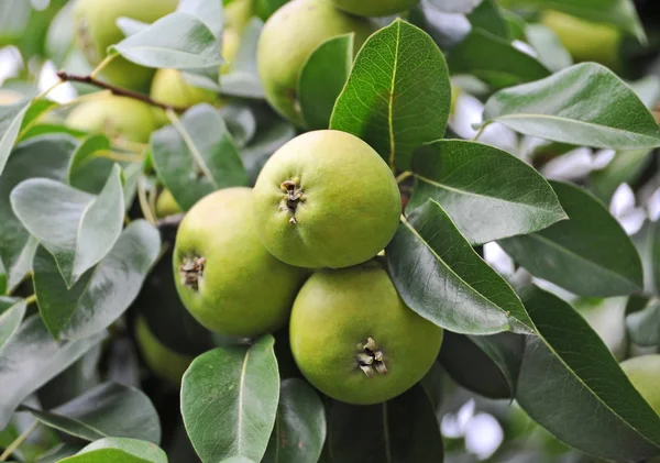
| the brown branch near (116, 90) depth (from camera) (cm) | 61.1 |
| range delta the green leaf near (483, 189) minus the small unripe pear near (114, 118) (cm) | -20.9 |
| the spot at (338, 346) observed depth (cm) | 48.0 |
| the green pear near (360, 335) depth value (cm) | 48.0 |
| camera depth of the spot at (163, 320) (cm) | 62.3 |
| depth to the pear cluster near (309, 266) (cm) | 48.7 |
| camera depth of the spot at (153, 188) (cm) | 64.4 |
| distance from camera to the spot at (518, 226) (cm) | 47.0 |
